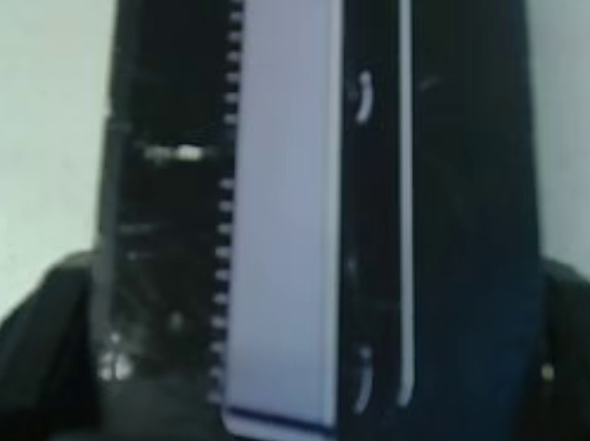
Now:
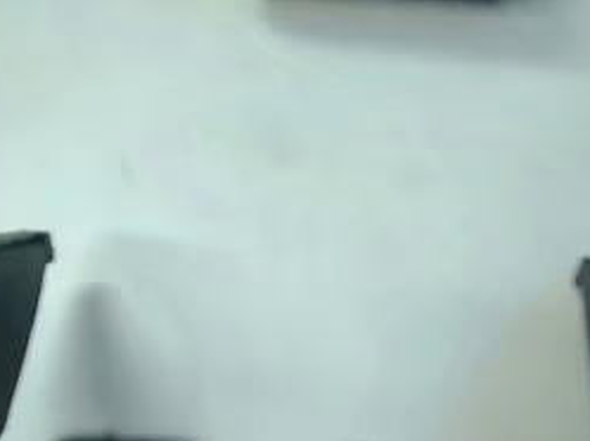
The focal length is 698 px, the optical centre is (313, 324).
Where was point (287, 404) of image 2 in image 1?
out of view
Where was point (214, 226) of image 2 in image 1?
out of view
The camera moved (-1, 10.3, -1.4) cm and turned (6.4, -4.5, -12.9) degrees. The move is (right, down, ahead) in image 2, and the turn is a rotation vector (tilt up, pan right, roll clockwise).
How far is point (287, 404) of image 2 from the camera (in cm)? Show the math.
Match in image 1: out of view, so can't triangulate
Depth by eye: about 12.0 cm
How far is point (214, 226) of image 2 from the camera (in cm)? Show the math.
Match in image 1: out of view, so can't triangulate
Depth by eye: about 13.1 cm
